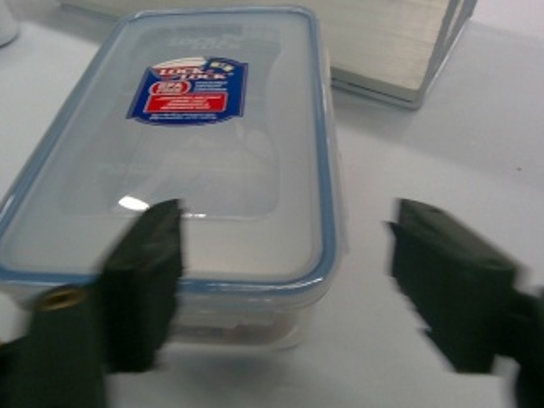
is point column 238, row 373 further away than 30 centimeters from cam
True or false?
false
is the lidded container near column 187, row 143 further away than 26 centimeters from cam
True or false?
false
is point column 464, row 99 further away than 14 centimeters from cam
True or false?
true
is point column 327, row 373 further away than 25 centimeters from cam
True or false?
false
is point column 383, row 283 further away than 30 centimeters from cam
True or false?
false
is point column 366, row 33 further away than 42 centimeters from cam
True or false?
false
